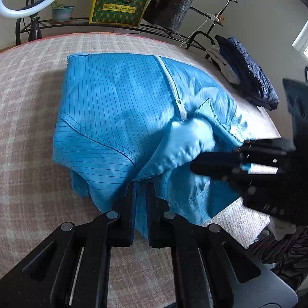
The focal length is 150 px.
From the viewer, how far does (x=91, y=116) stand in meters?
0.122

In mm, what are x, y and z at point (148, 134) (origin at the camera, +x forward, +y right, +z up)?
(141, -5, 19)

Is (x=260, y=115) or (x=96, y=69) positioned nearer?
(x=96, y=69)

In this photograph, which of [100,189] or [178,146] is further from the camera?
[178,146]

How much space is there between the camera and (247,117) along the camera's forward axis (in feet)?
1.128

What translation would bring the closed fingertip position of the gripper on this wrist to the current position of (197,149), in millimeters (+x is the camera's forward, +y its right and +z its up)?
(14, 57, 36)

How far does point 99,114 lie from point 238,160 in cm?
14.6

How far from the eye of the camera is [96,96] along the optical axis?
0.132 m

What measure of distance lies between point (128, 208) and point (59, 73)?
252 millimetres

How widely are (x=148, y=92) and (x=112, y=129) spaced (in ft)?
0.239

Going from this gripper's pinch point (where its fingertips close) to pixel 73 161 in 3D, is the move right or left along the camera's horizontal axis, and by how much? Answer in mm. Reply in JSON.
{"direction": "left", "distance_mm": 52}

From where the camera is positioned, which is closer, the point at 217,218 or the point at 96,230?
the point at 96,230

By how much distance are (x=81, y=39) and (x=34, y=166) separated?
0.360 metres

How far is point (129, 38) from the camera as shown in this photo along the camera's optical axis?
34.2 centimetres

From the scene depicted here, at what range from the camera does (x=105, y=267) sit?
0.043m

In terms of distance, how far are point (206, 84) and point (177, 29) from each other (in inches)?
31.23

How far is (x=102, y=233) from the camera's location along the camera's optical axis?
0.060 meters

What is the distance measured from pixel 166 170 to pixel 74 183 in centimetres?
8.7

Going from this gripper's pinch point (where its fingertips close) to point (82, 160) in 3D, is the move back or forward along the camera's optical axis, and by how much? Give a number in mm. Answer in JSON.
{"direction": "back", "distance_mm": 24}

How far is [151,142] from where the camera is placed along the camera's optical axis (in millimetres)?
140

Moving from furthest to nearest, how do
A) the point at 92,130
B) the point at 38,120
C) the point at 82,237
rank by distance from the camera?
1. the point at 38,120
2. the point at 92,130
3. the point at 82,237

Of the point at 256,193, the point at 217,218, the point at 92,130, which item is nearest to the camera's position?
the point at 256,193

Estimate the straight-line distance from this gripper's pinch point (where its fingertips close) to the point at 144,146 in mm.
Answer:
38

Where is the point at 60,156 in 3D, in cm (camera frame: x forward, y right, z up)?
(10.2, -7.7, -0.2)

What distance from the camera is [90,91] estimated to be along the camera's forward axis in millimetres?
133

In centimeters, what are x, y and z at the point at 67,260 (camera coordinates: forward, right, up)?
(4.3, -3.7, -4.8)

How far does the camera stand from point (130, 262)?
0.405 feet
